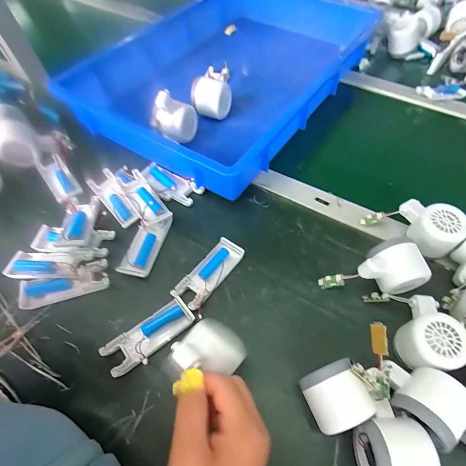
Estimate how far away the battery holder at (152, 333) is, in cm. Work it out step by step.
Endpoints: (110, 372), (194, 316)
Real size ≈ 12.0 cm
Size in the image = √((194 − 110)² + (372 − 316)²) = 101 px
Focal length ≈ 280 px
Depth = focal length × real size / size in the image = 280 × 12.0 / 101 = 33.3 cm
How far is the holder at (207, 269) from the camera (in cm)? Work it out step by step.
Endpoints: (238, 246), (187, 306)
Real size ≈ 10.4 cm
Size in the image = √((238 − 187)² + (306 − 246)²) = 79 px
Depth = focal length × real size / size in the image = 280 × 10.4 / 79 = 36.9 cm
